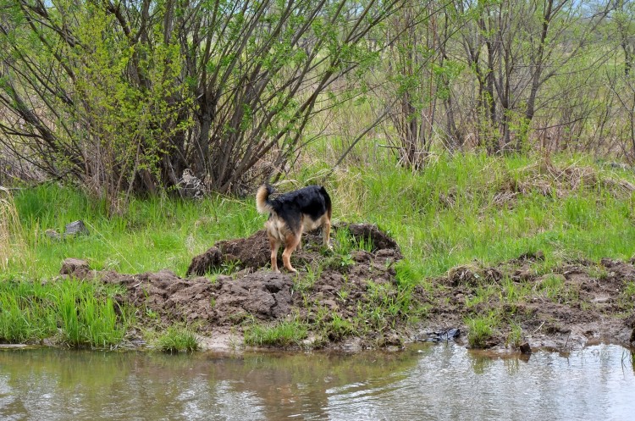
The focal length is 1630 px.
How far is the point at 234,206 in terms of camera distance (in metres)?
22.2

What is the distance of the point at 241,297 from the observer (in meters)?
14.9

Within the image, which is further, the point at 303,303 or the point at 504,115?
the point at 504,115

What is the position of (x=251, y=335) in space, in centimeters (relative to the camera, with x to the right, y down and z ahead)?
(-57, 109, 1422)

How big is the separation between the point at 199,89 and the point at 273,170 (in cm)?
193

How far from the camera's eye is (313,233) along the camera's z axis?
57.6 ft

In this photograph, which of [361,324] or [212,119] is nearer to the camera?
[361,324]

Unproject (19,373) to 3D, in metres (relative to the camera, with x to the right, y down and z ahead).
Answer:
(-2.32, 1.27, 12.62)

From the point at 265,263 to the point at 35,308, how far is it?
2516 millimetres

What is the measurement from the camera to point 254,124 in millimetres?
23172

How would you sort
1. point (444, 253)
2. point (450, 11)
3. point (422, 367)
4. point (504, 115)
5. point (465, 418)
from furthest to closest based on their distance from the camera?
point (504, 115), point (450, 11), point (444, 253), point (422, 367), point (465, 418)

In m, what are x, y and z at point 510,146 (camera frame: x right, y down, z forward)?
(3.15, -1.05, 26.53)

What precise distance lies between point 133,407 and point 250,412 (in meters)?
0.86

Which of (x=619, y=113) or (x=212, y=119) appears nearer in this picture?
(x=212, y=119)

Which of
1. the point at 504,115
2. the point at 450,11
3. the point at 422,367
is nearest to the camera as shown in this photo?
the point at 422,367

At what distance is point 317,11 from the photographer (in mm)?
21250

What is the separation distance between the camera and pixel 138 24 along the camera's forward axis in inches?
859

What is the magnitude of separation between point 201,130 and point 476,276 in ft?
24.2

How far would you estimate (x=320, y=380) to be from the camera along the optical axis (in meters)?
12.2

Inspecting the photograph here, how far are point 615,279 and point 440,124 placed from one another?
11401 mm

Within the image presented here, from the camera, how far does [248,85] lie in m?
22.4

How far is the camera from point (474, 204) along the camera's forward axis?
2161 cm

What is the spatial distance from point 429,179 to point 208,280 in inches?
306
